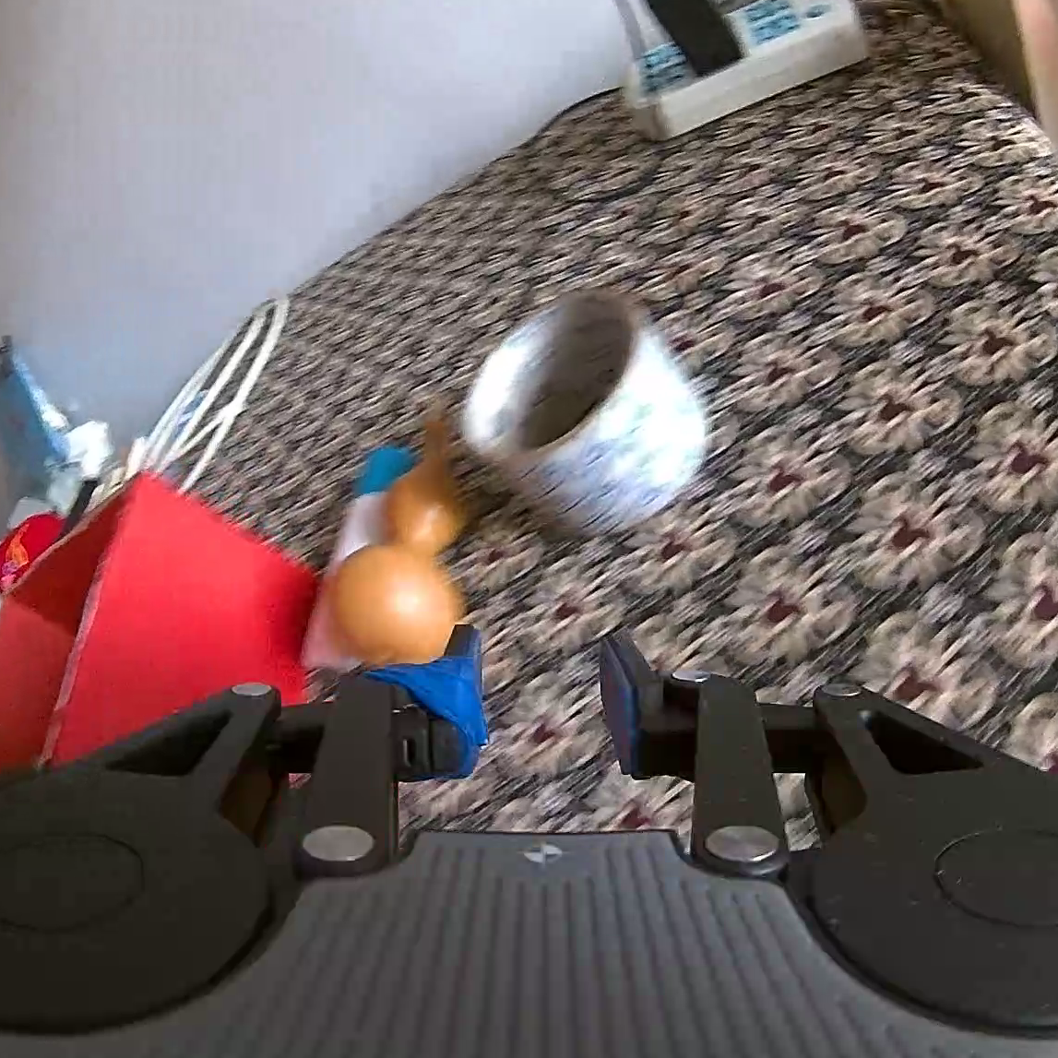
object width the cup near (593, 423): 10 cm.
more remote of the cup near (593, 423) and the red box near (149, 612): The red box.
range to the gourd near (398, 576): 27 cm.
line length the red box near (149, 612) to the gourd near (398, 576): 13 cm.
